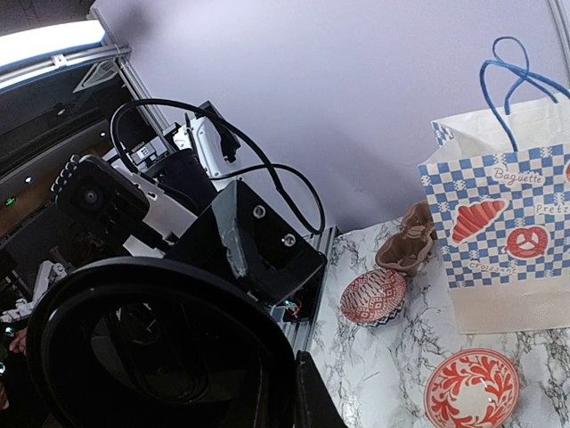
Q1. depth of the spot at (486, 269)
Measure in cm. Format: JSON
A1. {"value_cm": 30.5}

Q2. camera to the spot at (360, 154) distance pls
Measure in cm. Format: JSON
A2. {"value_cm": 71.5}

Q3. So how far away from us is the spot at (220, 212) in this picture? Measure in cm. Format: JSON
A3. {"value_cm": 14.2}

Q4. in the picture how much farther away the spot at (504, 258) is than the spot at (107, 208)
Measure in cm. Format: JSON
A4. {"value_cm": 12.3}

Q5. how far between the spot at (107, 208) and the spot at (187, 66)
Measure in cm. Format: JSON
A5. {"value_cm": 66.5}

